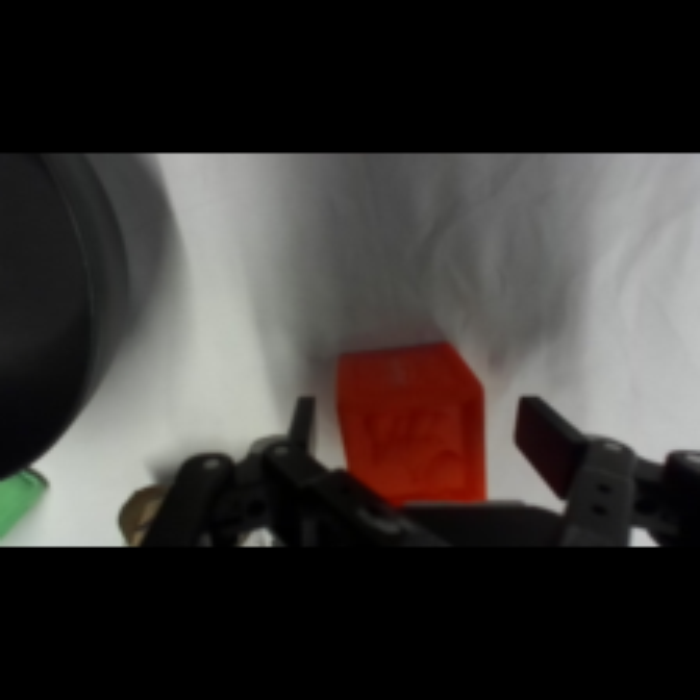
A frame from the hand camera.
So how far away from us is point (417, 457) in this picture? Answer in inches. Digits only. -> 5.9
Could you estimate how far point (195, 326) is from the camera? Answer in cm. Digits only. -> 18.4
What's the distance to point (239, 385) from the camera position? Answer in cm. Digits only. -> 19.4
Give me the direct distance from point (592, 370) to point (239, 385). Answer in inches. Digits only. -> 7.0
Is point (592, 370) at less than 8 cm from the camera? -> No
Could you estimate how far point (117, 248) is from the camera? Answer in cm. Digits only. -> 13.6
